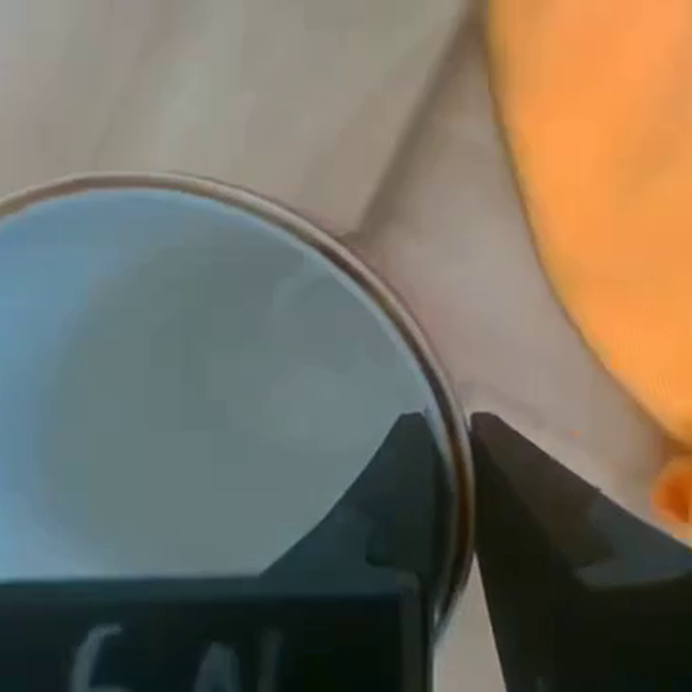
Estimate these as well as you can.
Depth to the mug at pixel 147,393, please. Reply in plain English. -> Its depth is about 0.103 meters.
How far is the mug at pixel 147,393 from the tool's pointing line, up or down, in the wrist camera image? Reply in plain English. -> Nudge it 0.012 meters up.
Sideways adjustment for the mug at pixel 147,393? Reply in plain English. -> Roughly 0.051 meters to the left.
